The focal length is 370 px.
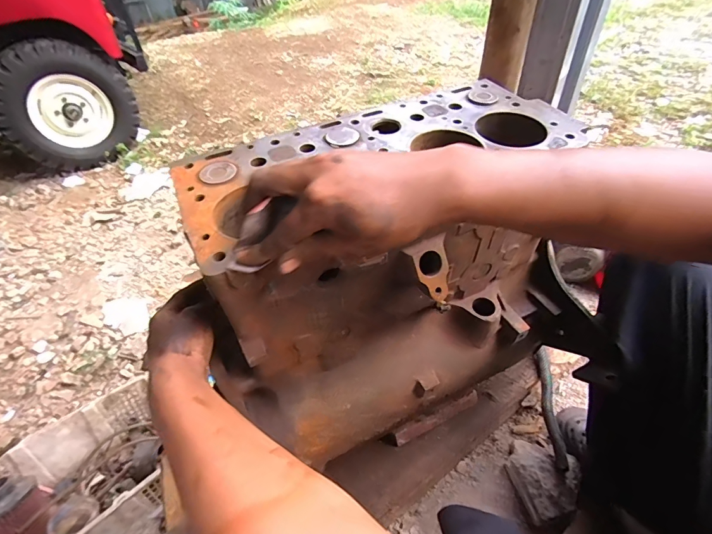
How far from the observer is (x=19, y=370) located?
1.410 m

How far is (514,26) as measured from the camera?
2.247ft

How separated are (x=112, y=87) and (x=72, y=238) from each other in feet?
3.054

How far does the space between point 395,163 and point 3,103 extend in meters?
2.510

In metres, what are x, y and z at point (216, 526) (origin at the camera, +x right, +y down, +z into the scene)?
(-0.077, 0.143, 0.206)

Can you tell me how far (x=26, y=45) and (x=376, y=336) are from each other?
2418mm

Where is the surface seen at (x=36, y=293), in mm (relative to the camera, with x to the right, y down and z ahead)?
(-1437, 121, 1680)

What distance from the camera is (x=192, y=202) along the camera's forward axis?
355 mm

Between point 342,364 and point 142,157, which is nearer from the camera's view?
point 342,364

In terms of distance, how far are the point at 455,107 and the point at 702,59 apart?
248.7cm

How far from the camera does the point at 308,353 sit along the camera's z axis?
0.445 meters

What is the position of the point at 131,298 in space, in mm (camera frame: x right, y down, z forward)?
(-984, 140, 1642)

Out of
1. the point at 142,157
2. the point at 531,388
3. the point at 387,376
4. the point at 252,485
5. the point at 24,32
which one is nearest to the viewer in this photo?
the point at 252,485

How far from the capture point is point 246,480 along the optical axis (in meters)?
0.227

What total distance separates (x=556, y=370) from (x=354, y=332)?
490 mm

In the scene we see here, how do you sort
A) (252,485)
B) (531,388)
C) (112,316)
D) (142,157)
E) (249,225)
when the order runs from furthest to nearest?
(142,157) > (112,316) > (531,388) > (249,225) > (252,485)

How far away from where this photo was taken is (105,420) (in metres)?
1.023

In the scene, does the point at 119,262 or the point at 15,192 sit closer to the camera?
the point at 119,262

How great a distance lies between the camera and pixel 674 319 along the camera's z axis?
0.429m

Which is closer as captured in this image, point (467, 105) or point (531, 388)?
point (467, 105)

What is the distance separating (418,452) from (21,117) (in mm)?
2511

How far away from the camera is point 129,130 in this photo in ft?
7.831

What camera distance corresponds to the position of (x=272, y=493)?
21.9 cm
